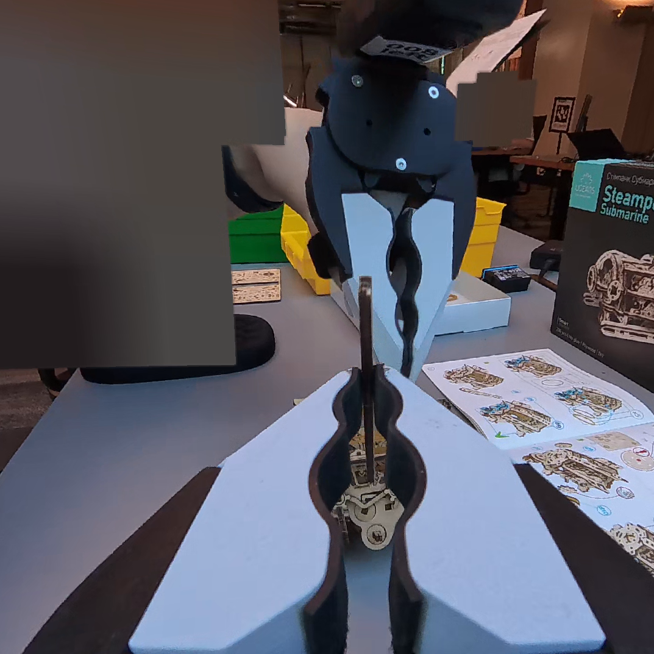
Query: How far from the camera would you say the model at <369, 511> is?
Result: 23.3 cm
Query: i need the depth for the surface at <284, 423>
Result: 10.7 cm
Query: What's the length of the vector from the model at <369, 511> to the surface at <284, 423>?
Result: 14.9 cm
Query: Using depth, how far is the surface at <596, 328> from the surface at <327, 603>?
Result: 47.3 cm
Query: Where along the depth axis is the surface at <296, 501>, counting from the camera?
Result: 8.3 cm
